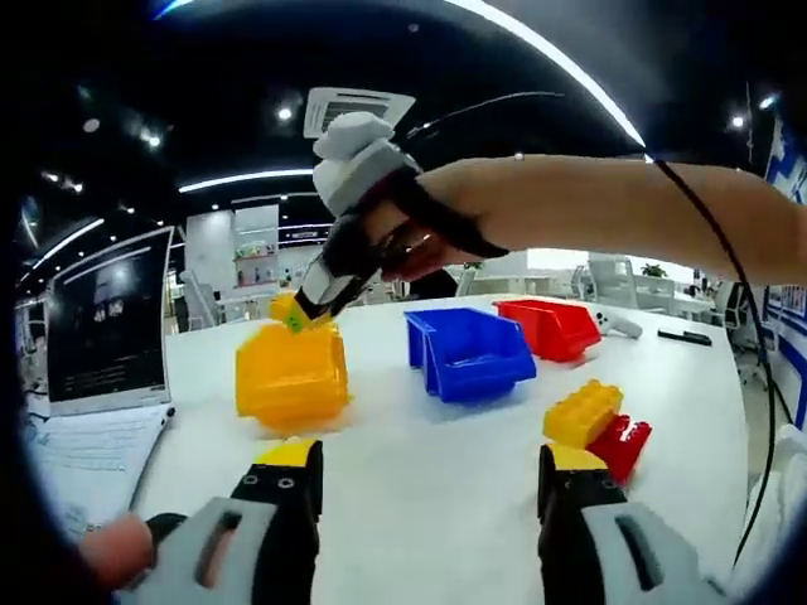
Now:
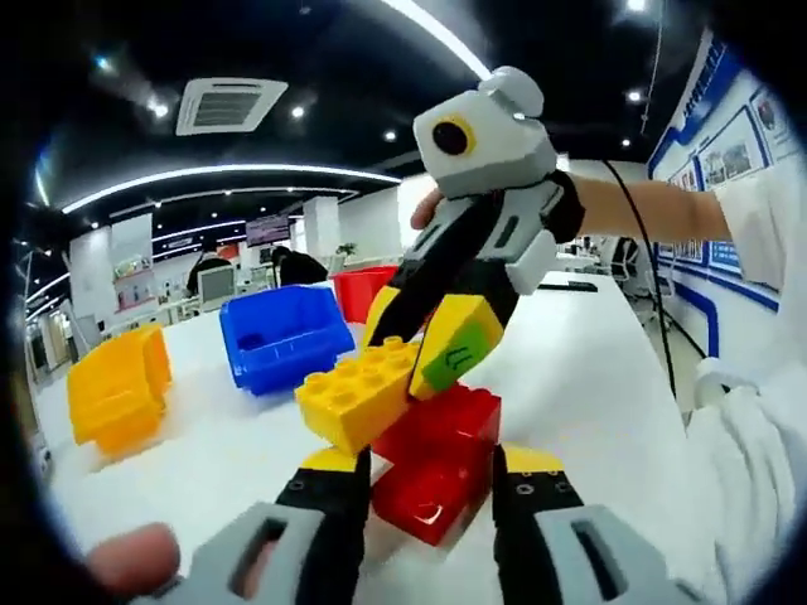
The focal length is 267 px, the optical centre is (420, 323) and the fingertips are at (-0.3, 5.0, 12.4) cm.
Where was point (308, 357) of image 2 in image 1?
[502, 379]
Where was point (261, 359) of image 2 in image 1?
[462, 375]
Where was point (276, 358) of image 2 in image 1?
[474, 375]
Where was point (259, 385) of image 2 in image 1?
[457, 395]
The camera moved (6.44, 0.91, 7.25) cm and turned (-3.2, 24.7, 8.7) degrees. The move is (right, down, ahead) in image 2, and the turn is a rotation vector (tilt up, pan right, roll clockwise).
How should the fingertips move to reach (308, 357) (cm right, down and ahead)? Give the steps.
In image 1: (502, 379)
Lens distortion: too large to triangulate
Depth ≈ 20.8 cm
Right of the camera ≈ -9.4 cm
Down from the camera ≈ 2.8 cm
Offset = (right, down, depth) − fingertips = (-9.4, 2.8, 20.8) − (-0.3, 5.0, 12.4) = (-9.1, -2.2, 8.4) cm
Would closing now pinch that exact spot? no
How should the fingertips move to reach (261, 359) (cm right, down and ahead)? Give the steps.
In image 1: (462, 375)
Lens distortion: too large to triangulate
Depth ≈ 18.4 cm
Right of the camera ≈ -12.6 cm
Down from the camera ≈ 2.8 cm
Offset = (right, down, depth) − fingertips = (-12.6, 2.8, 18.4) − (-0.3, 5.0, 12.4) = (-12.3, -2.2, 6.0) cm
Would closing now pinch that exact spot? no
